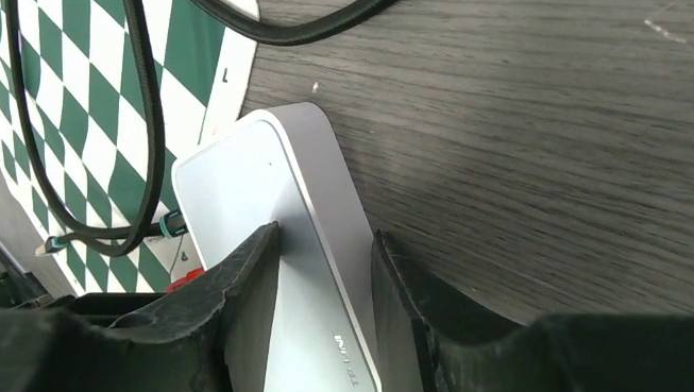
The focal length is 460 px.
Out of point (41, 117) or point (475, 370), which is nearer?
point (475, 370)

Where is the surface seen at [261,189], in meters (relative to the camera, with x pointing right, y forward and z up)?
(-0.028, 0.150, 0.002)

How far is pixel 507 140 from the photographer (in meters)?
0.119

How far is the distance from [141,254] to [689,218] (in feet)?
0.911

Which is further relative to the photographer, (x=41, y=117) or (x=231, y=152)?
(x=41, y=117)

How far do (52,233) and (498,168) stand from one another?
42.3cm

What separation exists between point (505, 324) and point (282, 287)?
0.096 meters

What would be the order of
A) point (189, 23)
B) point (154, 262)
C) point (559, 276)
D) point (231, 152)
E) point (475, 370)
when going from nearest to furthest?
point (475, 370), point (559, 276), point (231, 152), point (189, 23), point (154, 262)

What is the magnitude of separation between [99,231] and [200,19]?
0.195 m

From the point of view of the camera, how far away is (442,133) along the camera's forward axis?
13.0 cm

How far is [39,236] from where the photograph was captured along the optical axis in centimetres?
44.4

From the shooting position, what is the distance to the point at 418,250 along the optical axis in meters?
0.148

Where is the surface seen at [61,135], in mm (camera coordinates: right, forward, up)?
(-209, 325, 44)

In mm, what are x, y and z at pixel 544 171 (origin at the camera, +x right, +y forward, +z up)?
(49, 115, 6)

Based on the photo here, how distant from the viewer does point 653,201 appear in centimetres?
10.2

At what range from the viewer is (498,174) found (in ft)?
0.403

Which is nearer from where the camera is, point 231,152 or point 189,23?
point 231,152

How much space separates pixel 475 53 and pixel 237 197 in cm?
9.0

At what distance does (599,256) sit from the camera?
0.369 ft

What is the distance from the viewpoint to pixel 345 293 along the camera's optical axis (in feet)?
0.462

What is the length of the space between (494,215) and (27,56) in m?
0.361

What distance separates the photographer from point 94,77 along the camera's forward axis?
0.264 meters

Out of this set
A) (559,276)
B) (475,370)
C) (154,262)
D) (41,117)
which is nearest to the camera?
(475,370)
